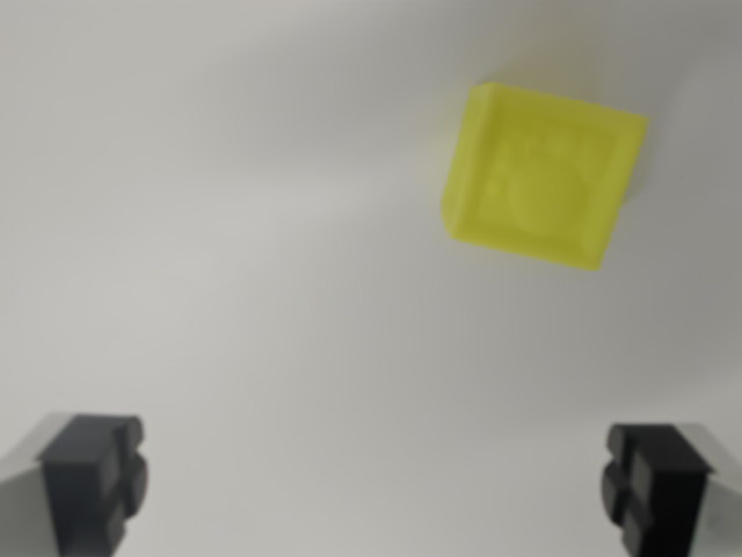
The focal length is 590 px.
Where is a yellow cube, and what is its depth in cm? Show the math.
Pixel: (544, 176)
Opposite edges: (521, 254), (560, 97)
Size in the image = √((560 - 521)² + (254 - 97)²) = 162 px
Physical size ≈ 5.3 cm
Depth = focal length × physical size / size in the image = 590 × 5.3 / 162 = 19.3 cm
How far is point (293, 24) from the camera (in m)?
0.236
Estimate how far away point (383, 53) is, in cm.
23.8
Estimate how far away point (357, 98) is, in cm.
24.3
